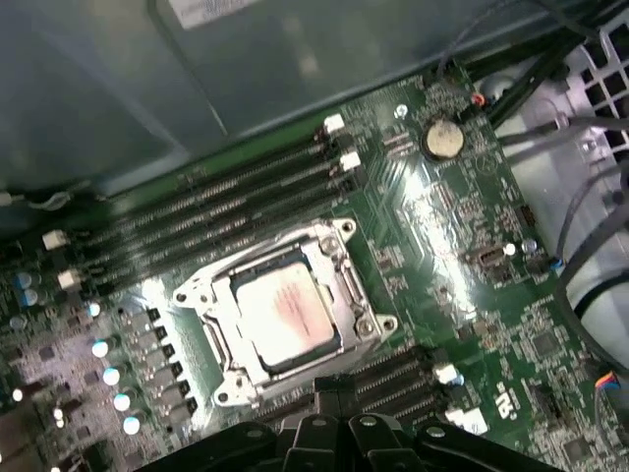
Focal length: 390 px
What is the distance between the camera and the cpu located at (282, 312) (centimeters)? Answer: Approximately 19.7 centimeters.
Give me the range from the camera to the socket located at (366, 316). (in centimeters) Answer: Approximately 20.1 centimeters.
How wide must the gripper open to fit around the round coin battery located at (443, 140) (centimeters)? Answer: Approximately 2.0 centimeters.
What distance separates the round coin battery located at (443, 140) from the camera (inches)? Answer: Approximately 8.1 inches.
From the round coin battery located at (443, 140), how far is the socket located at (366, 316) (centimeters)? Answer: Approximately 10.1 centimeters.
